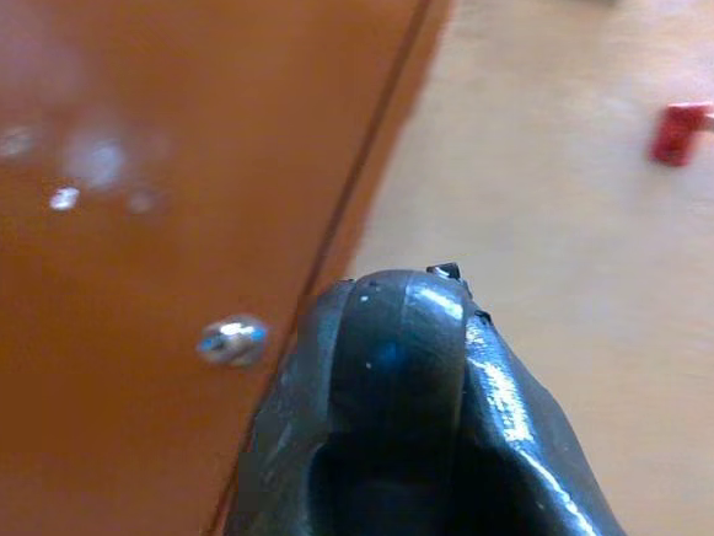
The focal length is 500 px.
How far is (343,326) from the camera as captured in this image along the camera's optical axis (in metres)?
0.065

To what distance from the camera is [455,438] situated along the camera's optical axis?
0.060m

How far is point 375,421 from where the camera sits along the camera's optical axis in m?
0.059

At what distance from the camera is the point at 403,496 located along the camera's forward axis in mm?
59

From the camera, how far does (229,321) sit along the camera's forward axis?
0.608m

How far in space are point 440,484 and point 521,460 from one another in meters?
0.010

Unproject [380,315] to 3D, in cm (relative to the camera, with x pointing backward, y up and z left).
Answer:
(-6.3, -0.6, -0.3)

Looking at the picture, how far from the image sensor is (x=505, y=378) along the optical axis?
6.5 centimetres

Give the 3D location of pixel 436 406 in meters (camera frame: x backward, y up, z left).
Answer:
(-0.060, -0.017, -0.010)

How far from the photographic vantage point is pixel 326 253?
23.75 inches

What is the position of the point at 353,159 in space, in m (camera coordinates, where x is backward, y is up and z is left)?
(-0.599, 0.131, 0.004)

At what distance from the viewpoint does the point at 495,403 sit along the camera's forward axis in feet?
0.201

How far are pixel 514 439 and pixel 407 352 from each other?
0.016 meters

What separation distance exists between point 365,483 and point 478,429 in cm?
1.5

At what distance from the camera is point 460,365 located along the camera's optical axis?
0.203ft
